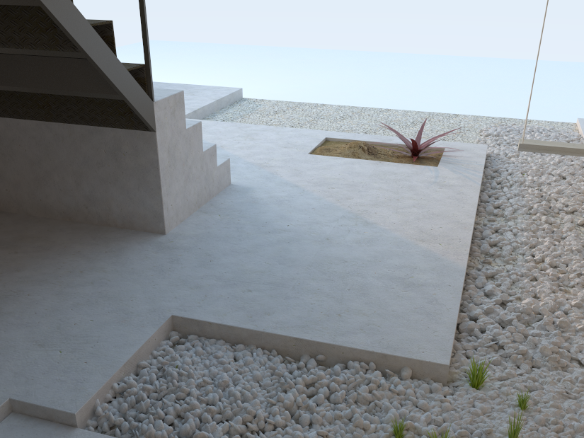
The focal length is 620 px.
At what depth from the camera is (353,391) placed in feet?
7.68

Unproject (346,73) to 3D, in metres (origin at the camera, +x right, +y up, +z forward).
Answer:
(1.13, 2.99, 13.29)

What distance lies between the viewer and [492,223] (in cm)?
391

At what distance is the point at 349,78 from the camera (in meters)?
12.7

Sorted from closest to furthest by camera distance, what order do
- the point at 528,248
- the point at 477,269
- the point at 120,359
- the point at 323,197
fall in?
the point at 120,359 < the point at 477,269 < the point at 528,248 < the point at 323,197

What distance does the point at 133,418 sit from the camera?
7.25 feet

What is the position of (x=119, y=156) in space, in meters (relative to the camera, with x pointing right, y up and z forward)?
(-0.93, 0.34, 3.43)

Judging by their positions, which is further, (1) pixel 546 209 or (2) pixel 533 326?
(1) pixel 546 209

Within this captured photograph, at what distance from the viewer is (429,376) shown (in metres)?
2.41

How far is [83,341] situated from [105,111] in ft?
4.45

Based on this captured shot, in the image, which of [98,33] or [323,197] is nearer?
[98,33]

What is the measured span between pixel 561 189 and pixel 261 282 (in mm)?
2604

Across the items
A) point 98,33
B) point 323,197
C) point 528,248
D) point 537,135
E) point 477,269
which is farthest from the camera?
point 537,135

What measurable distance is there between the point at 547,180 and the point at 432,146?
38.3 inches

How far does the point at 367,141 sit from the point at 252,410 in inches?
142

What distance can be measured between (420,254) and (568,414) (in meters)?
1.25

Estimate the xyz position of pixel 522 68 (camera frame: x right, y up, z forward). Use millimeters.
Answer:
(5008, 3244, 13992)

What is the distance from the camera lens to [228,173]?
14.1 ft

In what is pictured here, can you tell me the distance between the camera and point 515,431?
6.60 feet

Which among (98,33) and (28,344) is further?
(98,33)

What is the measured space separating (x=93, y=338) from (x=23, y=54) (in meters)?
1.47

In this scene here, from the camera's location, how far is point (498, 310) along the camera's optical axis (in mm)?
2845

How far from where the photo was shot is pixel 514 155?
17.6ft
